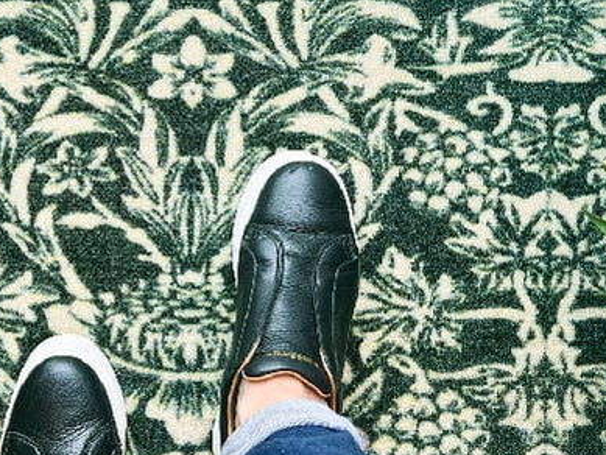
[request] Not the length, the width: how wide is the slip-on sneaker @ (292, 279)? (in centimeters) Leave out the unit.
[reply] 9.8
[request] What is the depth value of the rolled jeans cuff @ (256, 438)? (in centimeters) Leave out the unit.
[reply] 88.1
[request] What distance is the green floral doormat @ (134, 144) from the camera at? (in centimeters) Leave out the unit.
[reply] 96.4
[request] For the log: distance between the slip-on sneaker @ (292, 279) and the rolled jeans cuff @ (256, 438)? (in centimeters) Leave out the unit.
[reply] 13.7
